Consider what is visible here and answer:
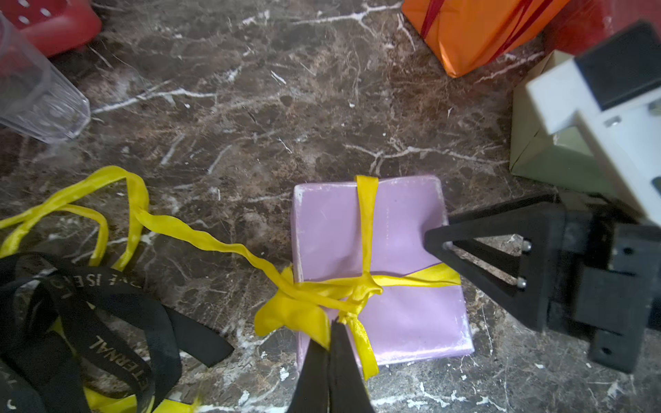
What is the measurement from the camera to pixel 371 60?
1.083 ft

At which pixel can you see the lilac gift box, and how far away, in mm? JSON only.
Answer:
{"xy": [394, 243], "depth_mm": 183}

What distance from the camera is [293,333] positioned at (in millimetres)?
229

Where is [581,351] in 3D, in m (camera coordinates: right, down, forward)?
(0.275, 0.147, 0.249)

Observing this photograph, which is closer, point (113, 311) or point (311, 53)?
point (113, 311)

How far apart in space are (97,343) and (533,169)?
48.6cm

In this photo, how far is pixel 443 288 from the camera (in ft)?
0.579

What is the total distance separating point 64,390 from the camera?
17.9 centimetres

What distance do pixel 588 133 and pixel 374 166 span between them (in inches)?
7.25

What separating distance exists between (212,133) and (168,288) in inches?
6.62

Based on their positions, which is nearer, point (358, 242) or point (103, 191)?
point (358, 242)

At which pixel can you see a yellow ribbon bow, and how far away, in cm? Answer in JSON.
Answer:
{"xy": [362, 286], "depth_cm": 16.0}

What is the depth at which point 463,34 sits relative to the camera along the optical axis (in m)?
0.290

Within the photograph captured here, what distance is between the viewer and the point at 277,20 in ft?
1.097

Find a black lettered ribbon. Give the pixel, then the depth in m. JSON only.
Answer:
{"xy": [106, 315], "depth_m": 0.219}

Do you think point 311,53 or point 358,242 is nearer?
point 358,242

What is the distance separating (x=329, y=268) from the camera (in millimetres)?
174

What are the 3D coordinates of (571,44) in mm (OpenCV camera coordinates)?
(327, -204, 310)

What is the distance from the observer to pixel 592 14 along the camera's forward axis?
0.294 meters
